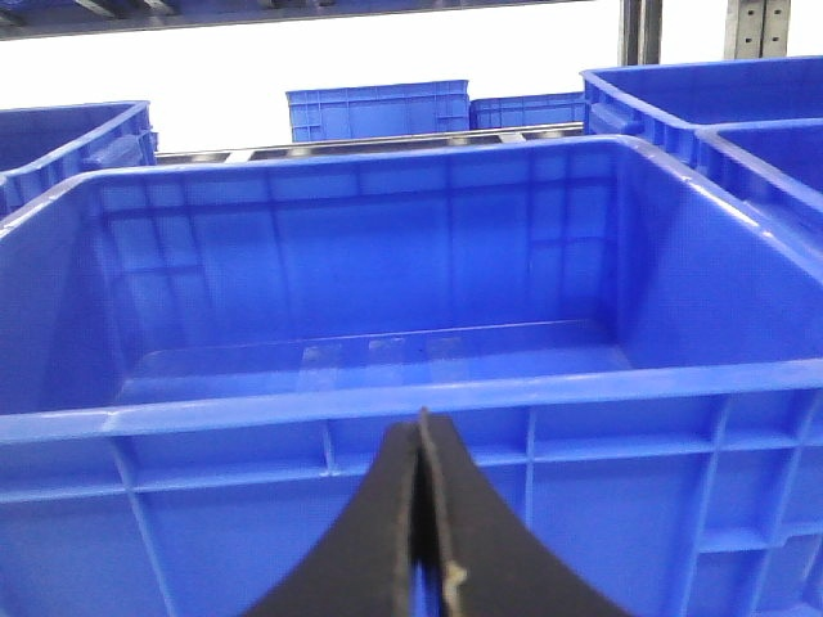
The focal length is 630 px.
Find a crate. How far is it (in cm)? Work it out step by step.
Position in the image: (435, 106)
Edge pixels: (290, 117), (468, 105)
Span in the image = √((468 − 290)² + (117 − 105)²) = 178 px
Physical span ≈ 39.6 cm
Distance from the camera = focal length × physical span ÷ span in the image = 630 × 39.6 ÷ 178 = 140.2 cm
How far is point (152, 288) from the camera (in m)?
0.512
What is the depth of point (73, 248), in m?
0.444
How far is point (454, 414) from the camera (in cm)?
20.9
